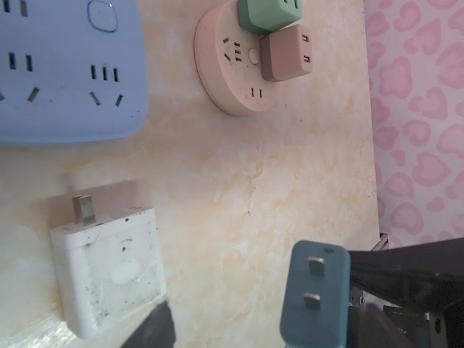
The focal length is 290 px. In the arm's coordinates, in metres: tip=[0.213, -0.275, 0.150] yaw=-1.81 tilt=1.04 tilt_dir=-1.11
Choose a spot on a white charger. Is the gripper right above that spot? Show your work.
White charger: pixel (109, 269)
Spot straight below the gripper: (102, 269)
Offset right in the image: about 0.003 m
Offset up in the image: about -0.001 m
Image right, in the arm's axes = (cos(yaw), sin(yaw)) = (cos(-1.81), sin(-1.81)) = (-0.237, -0.972)
Image up, in the arm's axes = (-sin(yaw), cos(yaw)) = (0.972, -0.237)
Move = offset right * image right + offset up * image up = 0.003 * (-0.237, -0.972) + (-0.001) * (0.972, -0.237) = (-0.002, -0.003) m
Goal = tip + move = (0.213, -0.275) + (-0.002, -0.003) = (0.211, -0.278) m
Distance to move = sqrt((-0.002)^2 + (-0.003)^2) = 0.004 m
Lined up (within 0.02 m)? 0.004 < 0.02, so yes
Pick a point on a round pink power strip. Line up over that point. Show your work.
Round pink power strip: pixel (238, 78)
Spot straight below the gripper: (102, 269)
Offset right in the image: about 0.107 m
Offset up in the image: about 0.137 m
Image right, in the arm's axes = (cos(yaw), sin(yaw)) = (cos(-1.81), sin(-1.81)) = (-0.237, -0.972)
Image up, in the arm's axes = (-sin(yaw), cos(yaw)) = (0.972, -0.237)
Move = offset right * image right + offset up * image up = 0.107 * (-0.237, -0.972) + 0.137 * (0.972, -0.237) = (0.108, -0.136) m
Goal = tip + move = (0.213, -0.275) + (0.108, -0.136) = (0.321, -0.411) m
Distance to move = sqrt(0.108^2 + (-0.136)^2) = 0.174 m
Already lined up (within 0.02 m)? 0.174 >= 0.02, so no
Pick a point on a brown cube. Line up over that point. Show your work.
Brown cube: pixel (284, 53)
Spot straight below the gripper: (102, 269)
Offset right in the image: about 0.137 m
Offset up in the image: about 0.162 m
Image right, in the arm's axes = (cos(yaw), sin(yaw)) = (cos(-1.81), sin(-1.81)) = (-0.237, -0.972)
Image up, in the arm's axes = (-sin(yaw), cos(yaw)) = (0.972, -0.237)
Move = offset right * image right + offset up * image up = 0.137 * (-0.237, -0.972) + 0.162 * (0.972, -0.237) = (0.125, -0.172) m
Goal = tip + move = (0.213, -0.275) + (0.125, -0.172) = (0.338, -0.447) m
Distance to move = sqrt(0.125^2 + (-0.172)^2) = 0.213 m
Already lined up (within 0.02 m)? 0.213 >= 0.02, so no
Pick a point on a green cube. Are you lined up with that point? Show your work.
Green cube: pixel (267, 12)
Spot straight below the gripper: (102, 269)
Offset right in the image: about 0.107 m
Offset up in the image: about 0.185 m
Image right, in the arm's axes = (cos(yaw), sin(yaw)) = (cos(-1.81), sin(-1.81)) = (-0.237, -0.972)
Image up, in the arm's axes = (-sin(yaw), cos(yaw)) = (0.972, -0.237)
Move = offset right * image right + offset up * image up = 0.107 * (-0.237, -0.972) + 0.185 * (0.972, -0.237) = (0.154, -0.148) m
Goal = tip + move = (0.213, -0.275) + (0.154, -0.148) = (0.367, -0.423) m
Distance to move = sqrt(0.154^2 + (-0.148)^2) = 0.214 m
Lined up (within 0.02 m)? 0.214 >= 0.02, so no
